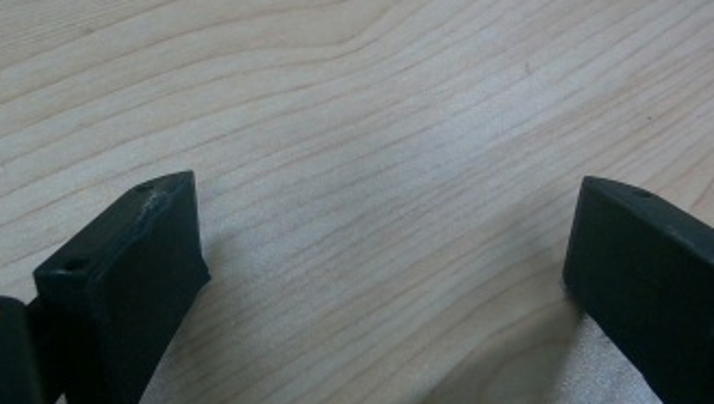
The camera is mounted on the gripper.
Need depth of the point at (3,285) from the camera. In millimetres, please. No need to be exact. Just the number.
99
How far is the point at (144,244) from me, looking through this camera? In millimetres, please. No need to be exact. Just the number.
70
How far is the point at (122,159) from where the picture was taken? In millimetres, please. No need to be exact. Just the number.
112
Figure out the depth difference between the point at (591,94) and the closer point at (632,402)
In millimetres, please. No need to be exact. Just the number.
32
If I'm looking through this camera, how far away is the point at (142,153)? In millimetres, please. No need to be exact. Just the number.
113
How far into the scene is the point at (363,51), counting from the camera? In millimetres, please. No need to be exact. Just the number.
129
